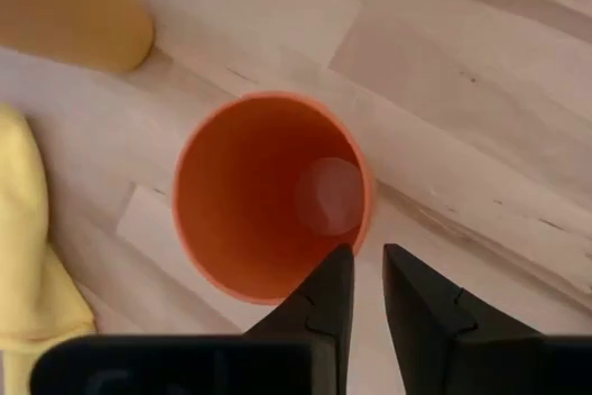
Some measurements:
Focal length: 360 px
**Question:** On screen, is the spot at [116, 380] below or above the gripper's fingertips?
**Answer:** Below.

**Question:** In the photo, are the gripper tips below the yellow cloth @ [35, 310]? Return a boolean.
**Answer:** False.

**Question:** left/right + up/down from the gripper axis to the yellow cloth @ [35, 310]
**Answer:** Left by 0.219 metres and down by 0.106 metres.

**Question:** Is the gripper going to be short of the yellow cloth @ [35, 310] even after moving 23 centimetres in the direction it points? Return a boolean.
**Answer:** False

